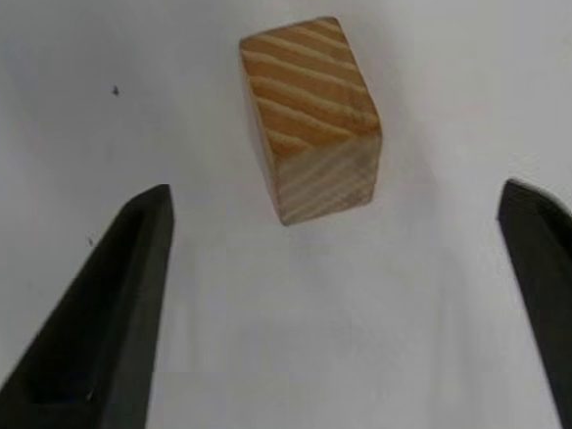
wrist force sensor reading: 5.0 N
[request] Let's figure out how wide the small tan wooden block at pixel x=310, y=120 is.
[reply] 0.025 metres
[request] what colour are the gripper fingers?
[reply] black
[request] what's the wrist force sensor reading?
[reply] the wrist force sensor reads 5.0 N.
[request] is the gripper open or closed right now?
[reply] open
[request] Estimate the actual length of the small tan wooden block at pixel x=310, y=120.
[reply] 0.047 metres
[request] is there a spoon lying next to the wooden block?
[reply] no, there isn't
